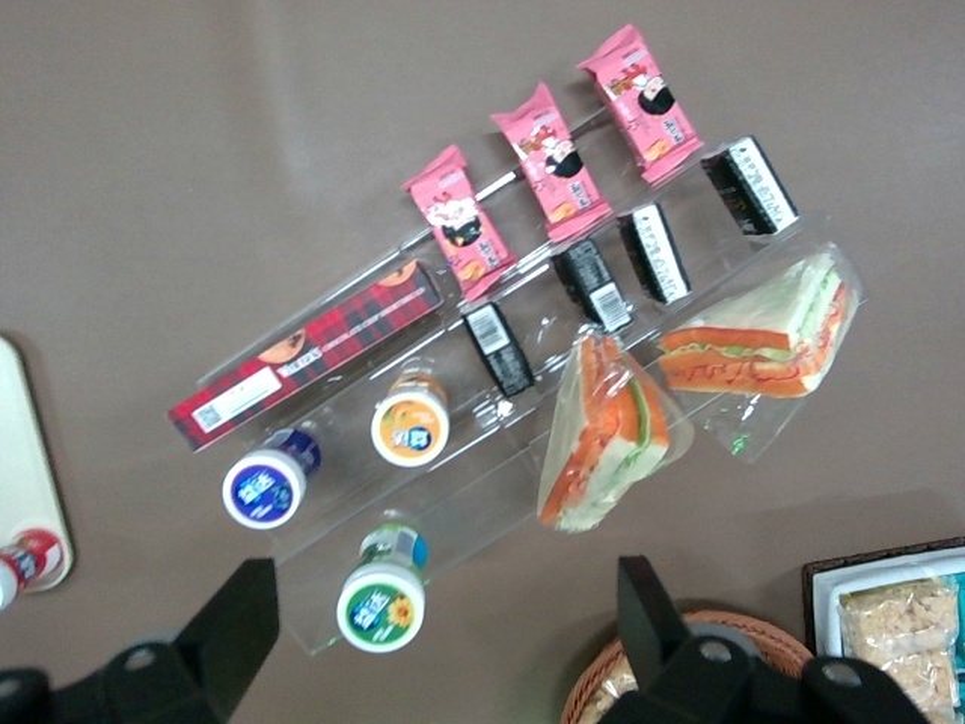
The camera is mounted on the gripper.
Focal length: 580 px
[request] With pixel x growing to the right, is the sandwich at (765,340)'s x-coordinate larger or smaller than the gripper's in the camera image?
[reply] larger
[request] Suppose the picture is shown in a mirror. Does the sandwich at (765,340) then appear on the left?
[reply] yes
